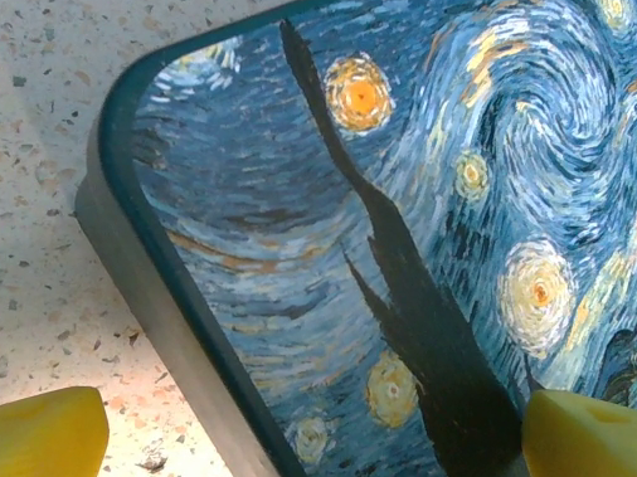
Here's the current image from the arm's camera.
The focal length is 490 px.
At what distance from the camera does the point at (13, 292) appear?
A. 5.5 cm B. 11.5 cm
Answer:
B. 11.5 cm
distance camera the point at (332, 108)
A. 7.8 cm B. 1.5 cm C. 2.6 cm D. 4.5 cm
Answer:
A. 7.8 cm
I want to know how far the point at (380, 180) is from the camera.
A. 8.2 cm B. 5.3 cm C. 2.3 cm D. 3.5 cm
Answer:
A. 8.2 cm
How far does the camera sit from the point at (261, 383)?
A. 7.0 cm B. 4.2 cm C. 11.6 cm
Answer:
A. 7.0 cm
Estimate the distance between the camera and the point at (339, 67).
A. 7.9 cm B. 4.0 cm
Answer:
A. 7.9 cm
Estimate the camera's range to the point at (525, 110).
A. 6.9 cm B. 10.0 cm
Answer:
B. 10.0 cm
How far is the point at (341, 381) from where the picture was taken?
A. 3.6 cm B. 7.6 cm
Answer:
B. 7.6 cm
